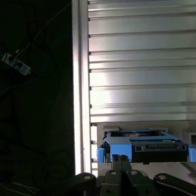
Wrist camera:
For the power strip at (16, 63), the width is 7.7 centimetres.
In the real world, the longest dimension of the power strip at (16, 63) is about 24.6 centimetres.
The 3D distance between the ribbed metal tabletop at (153, 65) and the power strip at (16, 63) comes to 118.7 centimetres.
